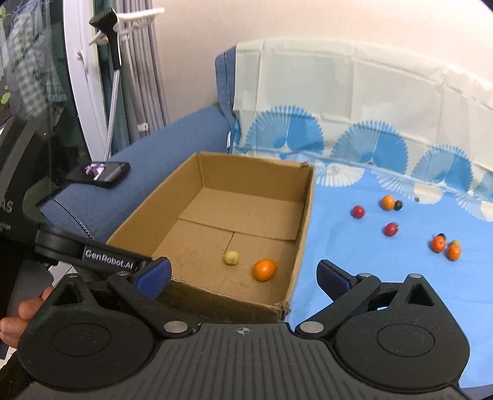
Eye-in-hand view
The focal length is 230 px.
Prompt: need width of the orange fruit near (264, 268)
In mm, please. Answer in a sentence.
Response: A gripper closing on the orange fruit near (264, 268) needs an opening of about 43 mm.

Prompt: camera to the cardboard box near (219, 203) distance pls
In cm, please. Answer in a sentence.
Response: From the lens, the cardboard box near (219, 203) is about 55.0 cm away.

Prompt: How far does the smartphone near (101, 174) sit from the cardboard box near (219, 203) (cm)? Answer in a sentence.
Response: A string stretched from the cardboard box near (219, 203) to the smartphone near (101, 174) would measure 28.1 cm.

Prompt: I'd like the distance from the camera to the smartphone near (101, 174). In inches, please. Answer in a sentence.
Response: From the lens, the smartphone near (101, 174) is about 16.0 in away.

